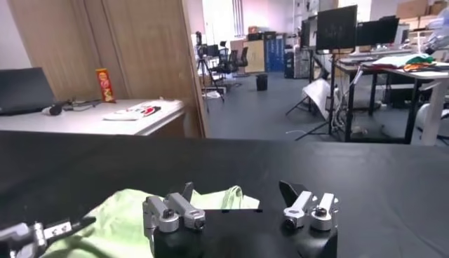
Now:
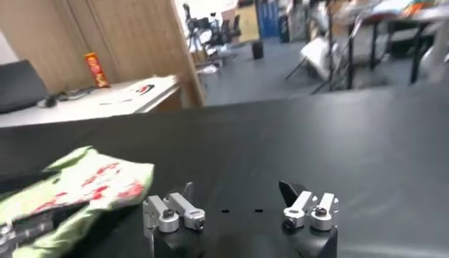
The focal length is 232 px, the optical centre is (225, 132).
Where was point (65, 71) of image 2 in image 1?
[74, 82]
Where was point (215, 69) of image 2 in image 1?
[218, 95]
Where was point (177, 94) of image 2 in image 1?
[181, 119]
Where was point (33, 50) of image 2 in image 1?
[47, 58]
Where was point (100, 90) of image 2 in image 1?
[106, 105]
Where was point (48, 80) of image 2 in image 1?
[57, 88]
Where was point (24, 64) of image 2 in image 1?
[37, 70]
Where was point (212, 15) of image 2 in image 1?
[222, 44]
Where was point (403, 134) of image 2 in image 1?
[399, 194]
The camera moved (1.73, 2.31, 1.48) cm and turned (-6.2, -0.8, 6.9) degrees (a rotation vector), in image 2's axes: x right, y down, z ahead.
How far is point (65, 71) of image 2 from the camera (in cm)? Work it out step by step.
In image 1: (74, 82)
Lens distortion: small
Without the rotation = (74, 82) rotated by (6.2, 0.8, -6.9) degrees = (68, 75)
Shift in y = 75 - 71 = 4 px, too small to triangulate
Depth ~ 181.6 cm
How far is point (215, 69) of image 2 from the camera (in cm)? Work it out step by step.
In image 1: (218, 95)
Lens distortion: small
Without the rotation = (218, 95) rotated by (6.2, 0.8, -6.9) degrees = (215, 70)
Shift in y = 70 - 69 = 1 px, too small to triangulate
Depth ~ 486.7 cm
